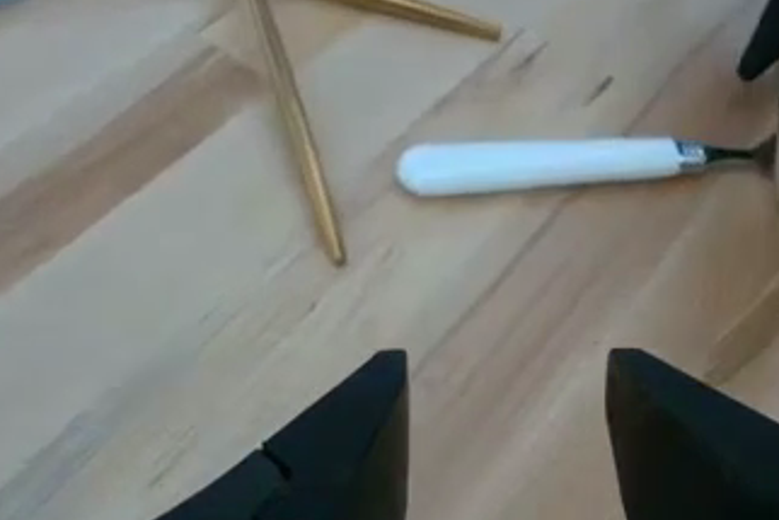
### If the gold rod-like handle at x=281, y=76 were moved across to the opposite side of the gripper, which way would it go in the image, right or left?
right

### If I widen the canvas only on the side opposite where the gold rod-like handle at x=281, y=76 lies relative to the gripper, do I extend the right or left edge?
right

